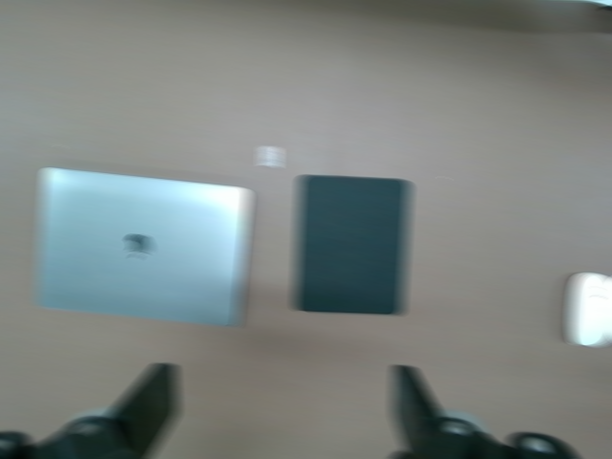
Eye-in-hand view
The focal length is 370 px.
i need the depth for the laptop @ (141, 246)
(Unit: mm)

553mm

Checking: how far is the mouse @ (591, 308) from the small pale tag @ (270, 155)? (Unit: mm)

537mm

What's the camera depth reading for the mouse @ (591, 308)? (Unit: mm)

555mm

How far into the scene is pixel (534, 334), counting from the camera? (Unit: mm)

574mm

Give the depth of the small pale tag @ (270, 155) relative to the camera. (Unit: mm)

555mm

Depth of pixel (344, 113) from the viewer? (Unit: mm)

553mm

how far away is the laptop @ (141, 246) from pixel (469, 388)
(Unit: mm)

553mm

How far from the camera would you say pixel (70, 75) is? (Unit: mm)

547mm

